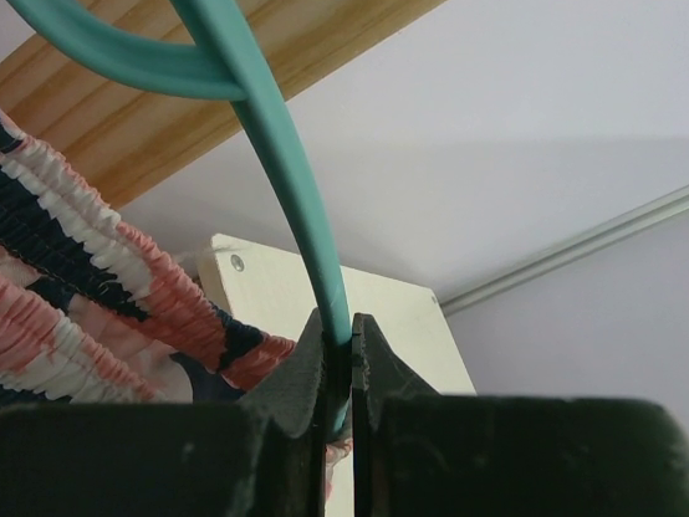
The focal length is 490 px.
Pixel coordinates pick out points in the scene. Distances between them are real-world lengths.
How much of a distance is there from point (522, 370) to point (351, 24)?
2.505 ft

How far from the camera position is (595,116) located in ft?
1.508

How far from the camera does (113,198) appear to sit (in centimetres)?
14.1

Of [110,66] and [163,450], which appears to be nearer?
[163,450]

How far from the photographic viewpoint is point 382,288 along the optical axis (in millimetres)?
531

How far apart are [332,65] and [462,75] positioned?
266mm

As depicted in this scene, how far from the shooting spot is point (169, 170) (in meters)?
0.136

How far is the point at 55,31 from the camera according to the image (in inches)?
2.99

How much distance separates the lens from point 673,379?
69.5 centimetres

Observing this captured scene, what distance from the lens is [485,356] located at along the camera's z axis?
2.651 feet

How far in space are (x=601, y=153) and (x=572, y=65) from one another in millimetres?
189

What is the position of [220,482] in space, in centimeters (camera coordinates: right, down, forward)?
(-0.8, 1.4, 3.1)

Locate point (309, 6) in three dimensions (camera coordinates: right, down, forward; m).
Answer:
(-0.008, -0.057, 0.111)

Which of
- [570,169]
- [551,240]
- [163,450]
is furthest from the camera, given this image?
[551,240]

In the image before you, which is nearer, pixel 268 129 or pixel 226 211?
pixel 268 129

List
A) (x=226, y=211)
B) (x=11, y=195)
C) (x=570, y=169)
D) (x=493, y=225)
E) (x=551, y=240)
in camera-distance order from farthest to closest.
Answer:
1. (x=551, y=240)
2. (x=493, y=225)
3. (x=570, y=169)
4. (x=226, y=211)
5. (x=11, y=195)

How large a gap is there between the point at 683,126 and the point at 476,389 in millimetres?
482

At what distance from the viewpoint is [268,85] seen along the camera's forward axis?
80 millimetres

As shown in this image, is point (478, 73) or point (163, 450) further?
point (478, 73)

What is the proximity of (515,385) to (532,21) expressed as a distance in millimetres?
601

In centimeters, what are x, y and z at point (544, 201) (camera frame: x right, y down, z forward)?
(25.1, -7.1, 60.7)

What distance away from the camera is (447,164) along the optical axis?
45.8 cm

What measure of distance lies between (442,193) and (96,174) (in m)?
0.409
